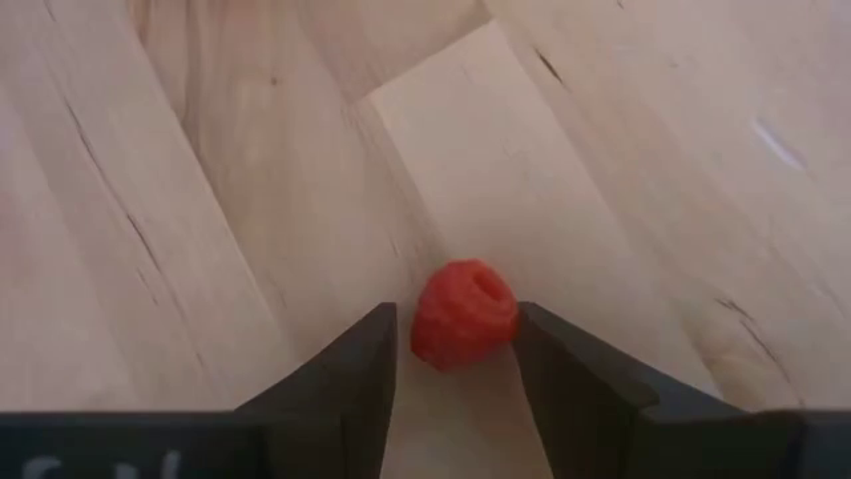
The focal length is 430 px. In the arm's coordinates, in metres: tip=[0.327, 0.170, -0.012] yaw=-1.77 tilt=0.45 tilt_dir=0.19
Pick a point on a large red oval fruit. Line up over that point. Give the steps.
Large red oval fruit: pixel (466, 319)
Going straight down, the gripper lands at: (462, 316)
Gap right in the picture ≈ 0.002 m
Gap up in the picture ≈ 0.000 m
Picture right, in the arm's axes = (cos(yaw), sin(yaw)) = (cos(-1.77), sin(-1.77)) = (-0.198, -0.980)
Picture up, in the arm's axes = (-sin(yaw), cos(yaw)) = (0.980, -0.198)
Move = gap right × picture right + gap up × picture up = 0.002 × (-0.198, -0.980) + 0.000 × (0.980, -0.198) = (0.000, -0.002) m
Goal = tip + move = (0.327, 0.170) + (0.000, -0.002) = (0.327, 0.168) m
Length of the move = √(0.000² + (-0.002)²) = 0.002 m
Lined up before moving (within 0.02 m)? 0.002 < 0.02, so yes
